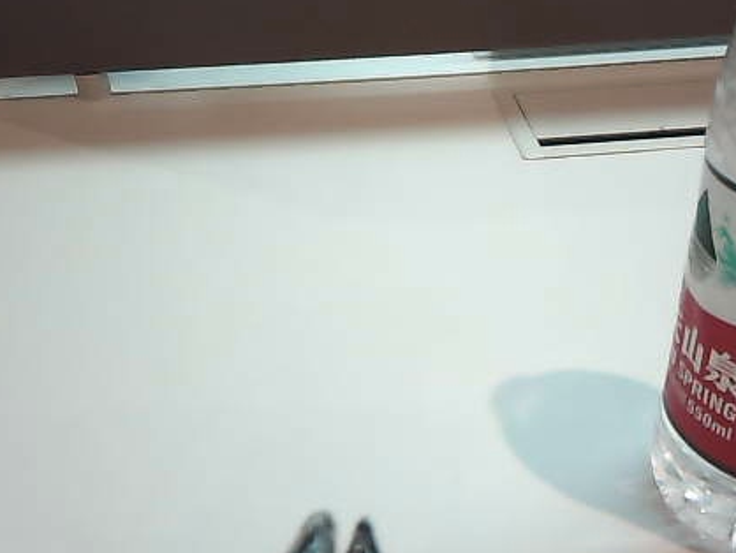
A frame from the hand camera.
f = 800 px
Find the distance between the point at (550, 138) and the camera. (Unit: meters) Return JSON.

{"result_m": 0.52}

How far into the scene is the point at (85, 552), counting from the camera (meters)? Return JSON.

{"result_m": 0.28}

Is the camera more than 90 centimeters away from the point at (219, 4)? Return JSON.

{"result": false}

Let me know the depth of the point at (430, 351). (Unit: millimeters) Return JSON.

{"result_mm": 352}

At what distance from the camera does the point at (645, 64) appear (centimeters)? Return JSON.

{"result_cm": 62}

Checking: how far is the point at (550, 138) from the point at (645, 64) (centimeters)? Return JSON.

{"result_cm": 16}

